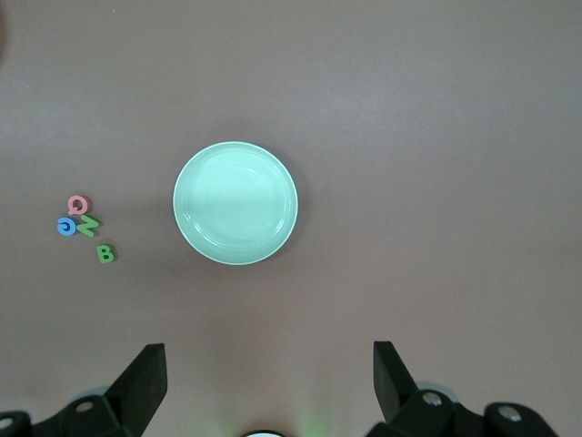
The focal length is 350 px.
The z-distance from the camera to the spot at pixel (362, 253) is 59.7 centimetres.
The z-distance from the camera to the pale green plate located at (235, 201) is 58.0 centimetres.
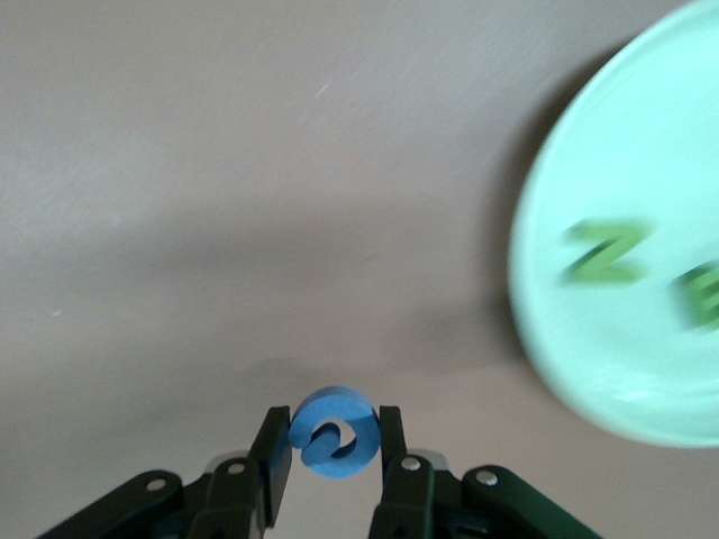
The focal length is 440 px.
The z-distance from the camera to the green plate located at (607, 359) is 21.9 centimetres.
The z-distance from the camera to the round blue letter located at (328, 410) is 14.6 centimetres.
